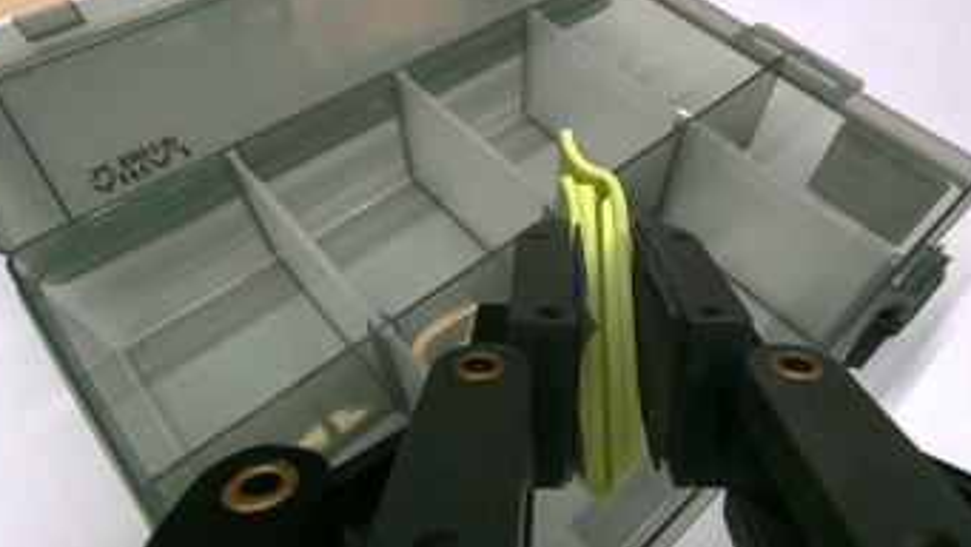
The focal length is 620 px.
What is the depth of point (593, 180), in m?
0.10
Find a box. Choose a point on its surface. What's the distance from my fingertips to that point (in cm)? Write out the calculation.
Where the fingertips would meet: pixel (616, 284), depth: about 11.2 cm
Box: pixel (257, 141), depth: about 15.2 cm
Ahead = object depth - fingertip depth = 15.2 - 11.2 = 4.0 cm
Right of the fingertips: about -8.5 cm
Down from the fingertips: about -3.5 cm
Total distance = sqrt(ahead^2 + right^2 + down^2) = sqrt(4.0^2 + (-8.5)^2 + (-3.5)^2) = 10.0 cm
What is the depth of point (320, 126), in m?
0.16
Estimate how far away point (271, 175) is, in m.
0.16
